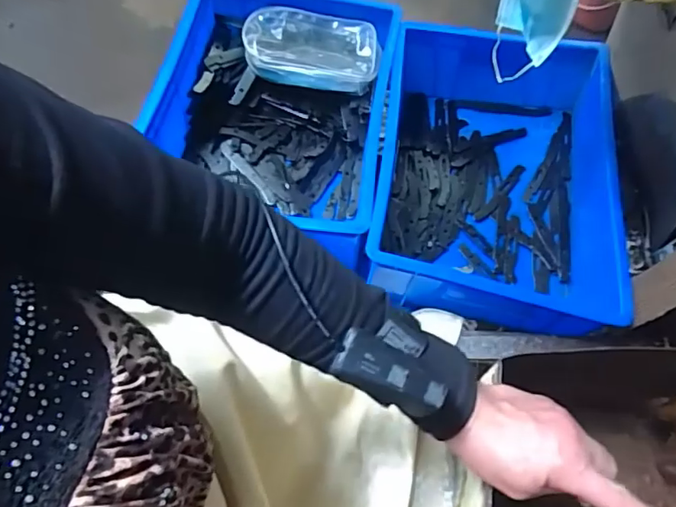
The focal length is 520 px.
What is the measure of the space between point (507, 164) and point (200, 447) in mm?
655

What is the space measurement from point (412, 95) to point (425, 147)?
12.1 centimetres

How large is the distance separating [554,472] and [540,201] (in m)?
0.49

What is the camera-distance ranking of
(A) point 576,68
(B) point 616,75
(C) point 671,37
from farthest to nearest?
1. (A) point 576,68
2. (B) point 616,75
3. (C) point 671,37

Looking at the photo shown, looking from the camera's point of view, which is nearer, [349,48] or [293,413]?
[293,413]

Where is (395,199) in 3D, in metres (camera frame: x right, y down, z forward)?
(0.084, -0.078, 0.745)

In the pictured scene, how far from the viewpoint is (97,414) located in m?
0.24

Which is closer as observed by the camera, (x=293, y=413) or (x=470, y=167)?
(x=293, y=413)

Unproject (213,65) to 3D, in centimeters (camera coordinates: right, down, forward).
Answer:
(-17.8, -27.3, 75.8)

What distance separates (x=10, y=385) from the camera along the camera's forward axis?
0.731 feet

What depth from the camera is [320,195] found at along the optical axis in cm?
75.4

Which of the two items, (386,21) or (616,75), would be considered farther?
(386,21)

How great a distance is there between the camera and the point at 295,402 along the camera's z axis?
570mm

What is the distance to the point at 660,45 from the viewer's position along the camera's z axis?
21.98 inches

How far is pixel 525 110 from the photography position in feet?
2.66

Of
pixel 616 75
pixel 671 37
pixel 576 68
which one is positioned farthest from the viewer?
pixel 576 68

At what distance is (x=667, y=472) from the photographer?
572 millimetres

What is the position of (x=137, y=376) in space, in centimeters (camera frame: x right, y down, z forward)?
(-9.6, 6.0, 26.4)

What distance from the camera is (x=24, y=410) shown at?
226 millimetres

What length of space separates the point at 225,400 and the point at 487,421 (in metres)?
0.24

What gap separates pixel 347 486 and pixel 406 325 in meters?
0.30

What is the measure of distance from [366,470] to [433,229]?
33.0 cm

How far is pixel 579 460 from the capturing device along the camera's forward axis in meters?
0.36
